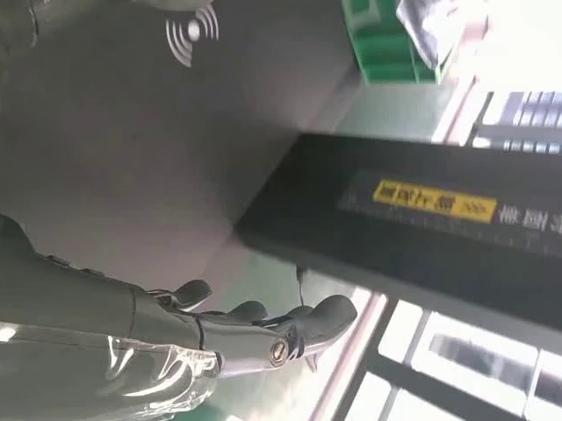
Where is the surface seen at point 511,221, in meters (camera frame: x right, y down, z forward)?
(0.134, 0.007, 0.229)

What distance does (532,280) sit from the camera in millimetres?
207

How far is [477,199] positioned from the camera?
0.806 feet

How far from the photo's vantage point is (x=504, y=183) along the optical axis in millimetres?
246

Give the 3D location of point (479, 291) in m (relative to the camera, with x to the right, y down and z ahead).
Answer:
(0.108, 0.044, 0.213)

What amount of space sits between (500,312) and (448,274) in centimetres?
3.2

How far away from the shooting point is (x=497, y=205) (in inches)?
9.40

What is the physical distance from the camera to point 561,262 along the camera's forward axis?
20.7 cm

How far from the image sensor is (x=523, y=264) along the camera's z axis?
213mm

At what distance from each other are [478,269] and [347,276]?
0.260ft

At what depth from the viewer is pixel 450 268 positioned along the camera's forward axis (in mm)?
226

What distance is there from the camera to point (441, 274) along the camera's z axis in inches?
8.91

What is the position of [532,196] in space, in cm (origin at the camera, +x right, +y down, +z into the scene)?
(14.9, -0.8, 23.3)

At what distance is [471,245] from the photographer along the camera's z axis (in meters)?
0.230
